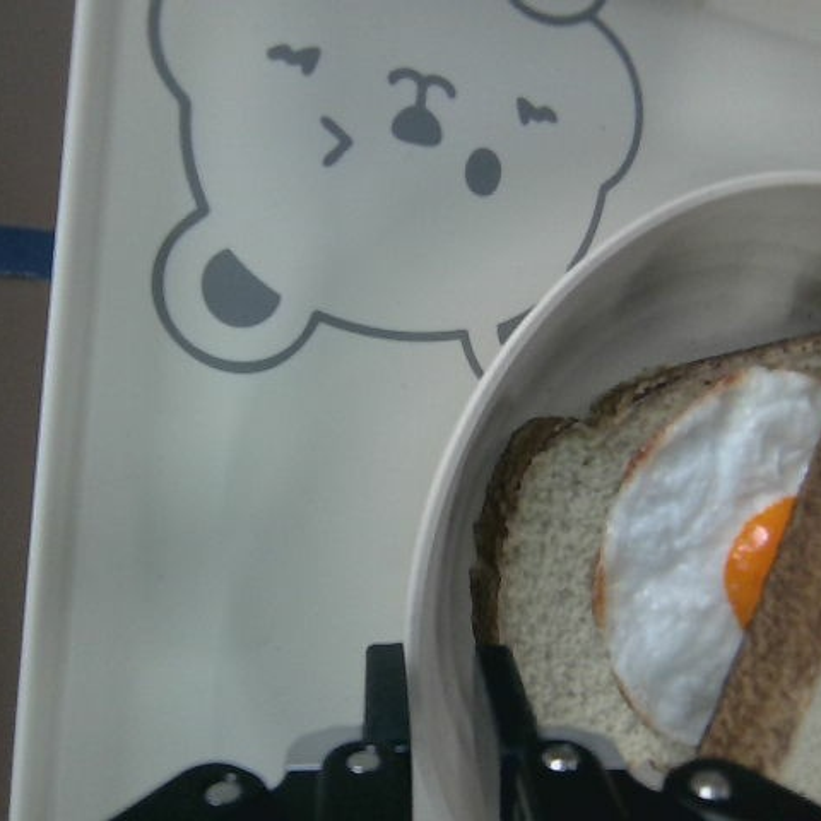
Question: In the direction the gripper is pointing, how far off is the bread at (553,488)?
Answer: 2.1 cm

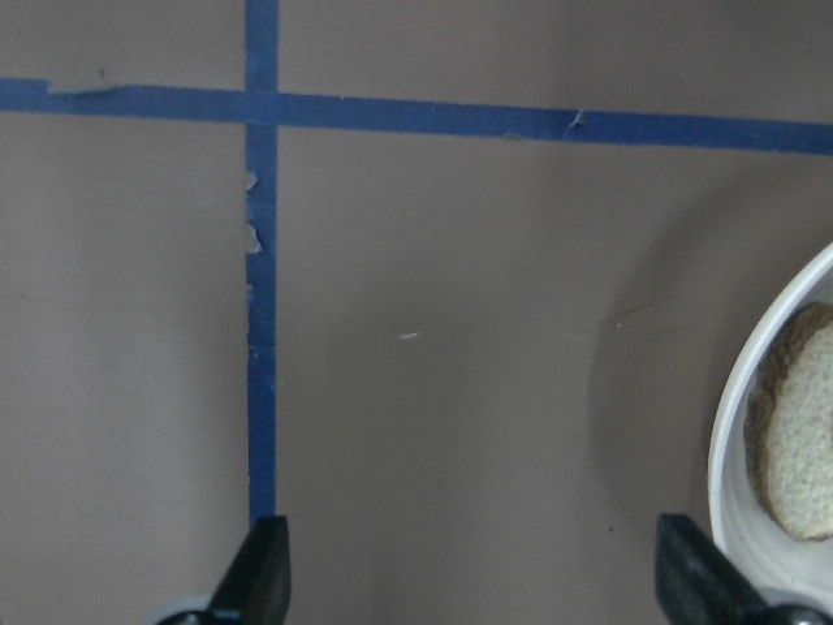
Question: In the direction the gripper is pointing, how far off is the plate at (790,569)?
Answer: 4.1 cm

